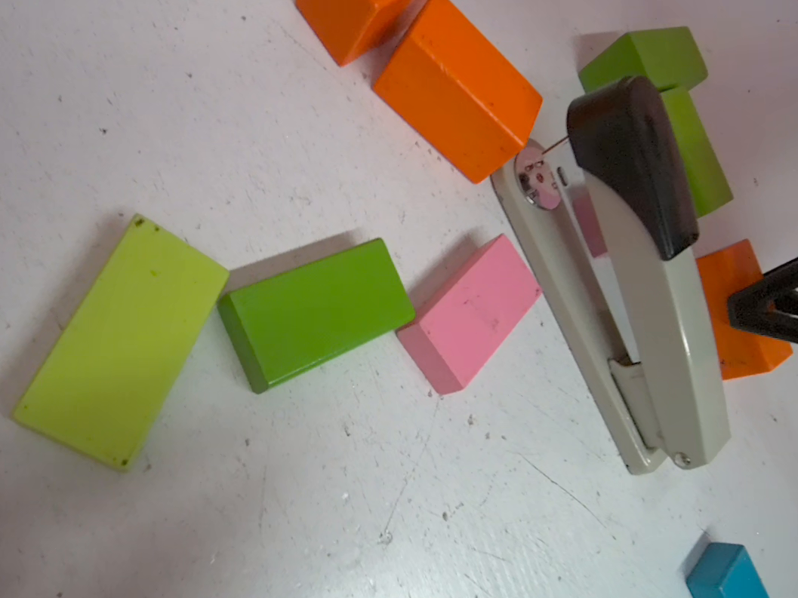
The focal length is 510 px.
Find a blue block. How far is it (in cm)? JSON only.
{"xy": [725, 586], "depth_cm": 21.9}
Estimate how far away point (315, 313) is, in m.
0.16
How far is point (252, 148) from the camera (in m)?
0.17
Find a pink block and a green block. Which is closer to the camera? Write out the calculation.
Pink block: at (454, 338), depth ≈ 17.9 cm
Green block: at (101, 384), depth ≈ 12.8 cm
Depths: 12.8 < 17.9
Closer to the camera: green block
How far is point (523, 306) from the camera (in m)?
0.20
